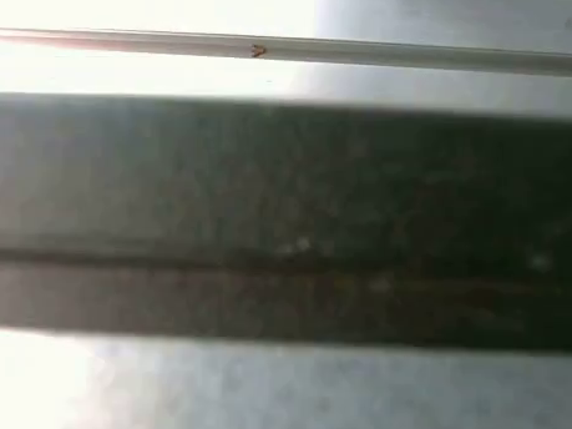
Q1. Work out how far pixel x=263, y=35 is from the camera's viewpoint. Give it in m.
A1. 0.205 m

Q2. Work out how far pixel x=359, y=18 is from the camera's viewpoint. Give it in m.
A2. 0.205 m

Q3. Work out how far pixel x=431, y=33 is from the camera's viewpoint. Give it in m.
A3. 0.204 m

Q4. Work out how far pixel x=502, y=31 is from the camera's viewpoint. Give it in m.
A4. 0.203 m

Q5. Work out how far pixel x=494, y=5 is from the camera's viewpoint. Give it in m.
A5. 0.205 m

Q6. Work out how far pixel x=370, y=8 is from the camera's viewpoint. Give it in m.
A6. 0.205 m

